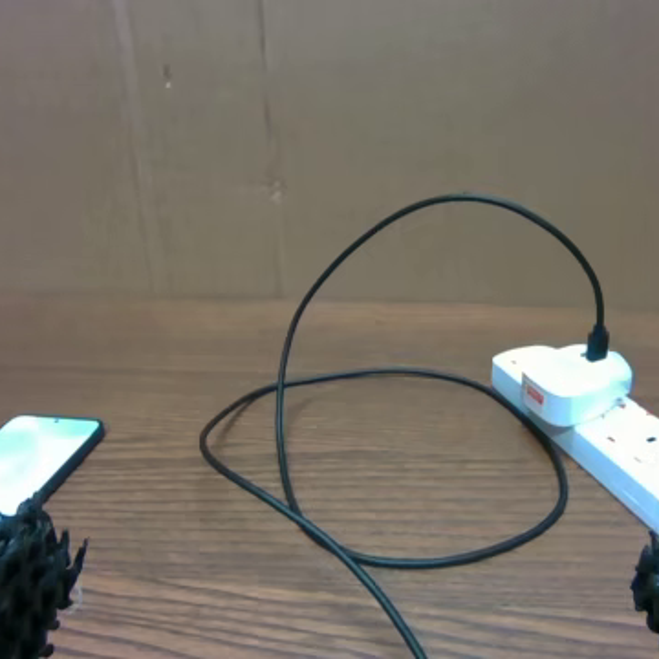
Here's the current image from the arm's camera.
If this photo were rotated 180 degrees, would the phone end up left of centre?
no
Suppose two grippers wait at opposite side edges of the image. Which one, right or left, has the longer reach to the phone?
right
